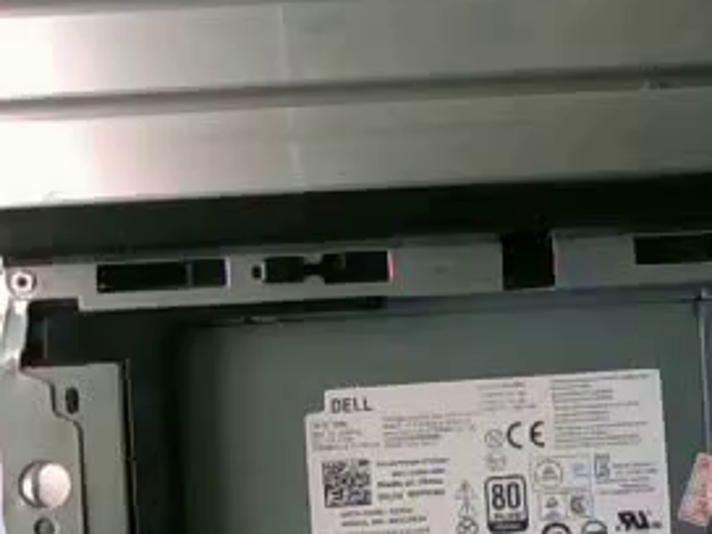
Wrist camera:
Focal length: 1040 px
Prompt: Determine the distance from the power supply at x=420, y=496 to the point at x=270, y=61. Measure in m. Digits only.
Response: 0.220

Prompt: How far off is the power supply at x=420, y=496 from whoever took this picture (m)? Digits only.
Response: 0.220

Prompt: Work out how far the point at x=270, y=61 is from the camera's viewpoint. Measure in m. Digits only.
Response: 0.396

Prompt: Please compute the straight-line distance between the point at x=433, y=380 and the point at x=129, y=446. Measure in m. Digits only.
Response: 0.064

